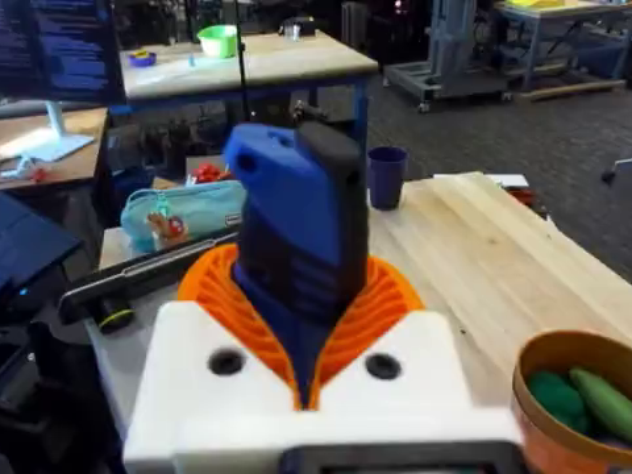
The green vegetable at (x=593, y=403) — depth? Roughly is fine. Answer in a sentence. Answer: The green vegetable at (x=593, y=403) lies at roughly 0.5 metres from the camera.
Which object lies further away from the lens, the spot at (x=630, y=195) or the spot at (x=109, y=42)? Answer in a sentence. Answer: Checking the spot at (x=630, y=195) against the spot at (x=109, y=42), the farther from the camera turns out to be the spot at (x=630, y=195).
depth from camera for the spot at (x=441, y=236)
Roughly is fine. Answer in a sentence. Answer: Relative to the camera, the spot at (x=441, y=236) sits at a depth of 0.8 metres.
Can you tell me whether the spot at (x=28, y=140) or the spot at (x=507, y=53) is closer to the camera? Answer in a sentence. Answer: Comparing the spot at (x=28, y=140) and the spot at (x=507, y=53), the smaller distance from the camera belongs to the spot at (x=28, y=140).
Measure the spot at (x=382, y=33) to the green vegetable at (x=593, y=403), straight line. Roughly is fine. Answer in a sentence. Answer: Taking depth into account, the spot at (x=382, y=33) and the green vegetable at (x=593, y=403) are 4.4 metres apart.
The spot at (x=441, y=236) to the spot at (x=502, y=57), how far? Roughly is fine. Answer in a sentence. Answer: The actual distance between the spot at (x=441, y=236) and the spot at (x=502, y=57) is close to 3.8 metres.
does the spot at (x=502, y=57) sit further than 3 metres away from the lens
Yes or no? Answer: yes
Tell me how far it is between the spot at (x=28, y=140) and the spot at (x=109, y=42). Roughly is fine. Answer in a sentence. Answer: Taking depth into account, the spot at (x=28, y=140) and the spot at (x=109, y=42) are 0.5 metres apart.
